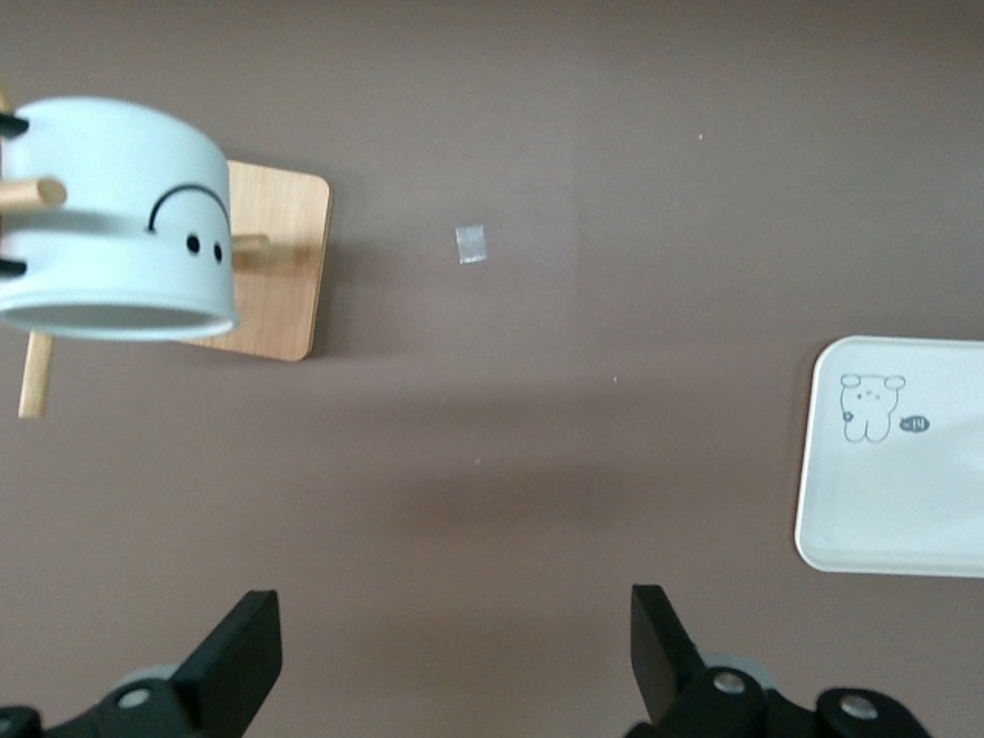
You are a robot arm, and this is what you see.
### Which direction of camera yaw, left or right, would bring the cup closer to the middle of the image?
Left.

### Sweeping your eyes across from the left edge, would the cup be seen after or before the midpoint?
Before.

